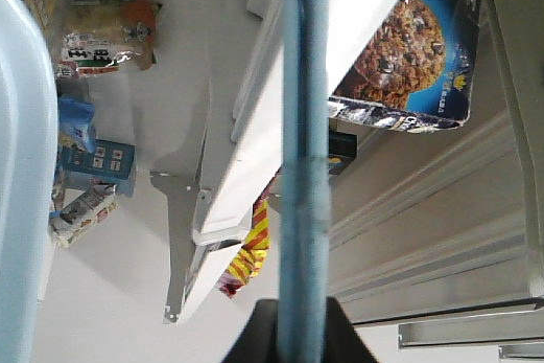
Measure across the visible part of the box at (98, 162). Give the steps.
True span ≈ 9.1 cm
Endpoints: (96, 182), (101, 140)
Span in pixels = √((101 - 96)² + (182 - 140)²) = 42 px
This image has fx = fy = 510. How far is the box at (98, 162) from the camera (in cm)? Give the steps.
Depth = focal length · true span / span in pixels = 510 · 9.1 / 42 = 110.5 cm
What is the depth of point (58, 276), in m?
1.322
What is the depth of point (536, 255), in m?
0.449
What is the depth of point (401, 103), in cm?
32.6
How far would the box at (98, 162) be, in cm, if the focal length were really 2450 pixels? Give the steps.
Depth = focal length · true span / span in pixels = 2450 · 9.1 / 42 = 530.8 cm
